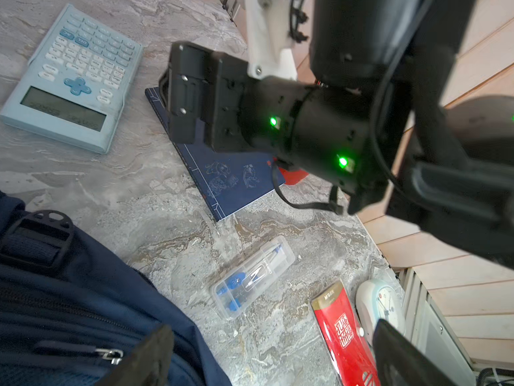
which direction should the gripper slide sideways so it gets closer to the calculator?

left

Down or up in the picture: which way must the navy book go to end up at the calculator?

up

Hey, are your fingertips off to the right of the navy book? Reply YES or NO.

YES

